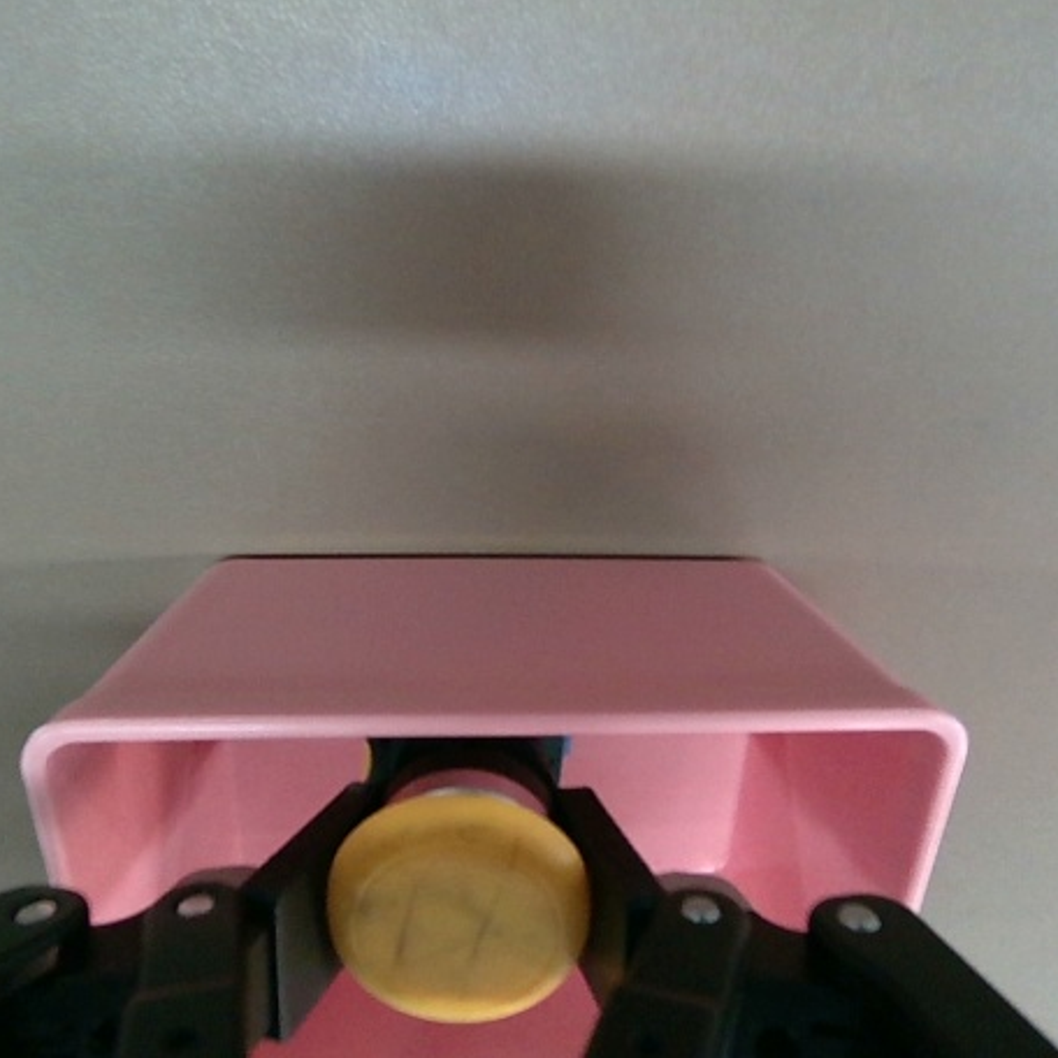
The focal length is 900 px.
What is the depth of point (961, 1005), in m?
0.096
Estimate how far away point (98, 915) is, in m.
0.146
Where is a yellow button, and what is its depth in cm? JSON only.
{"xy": [460, 894], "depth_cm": 12.1}
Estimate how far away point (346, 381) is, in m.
0.183
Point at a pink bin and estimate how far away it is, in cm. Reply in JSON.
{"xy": [757, 757], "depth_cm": 21.9}
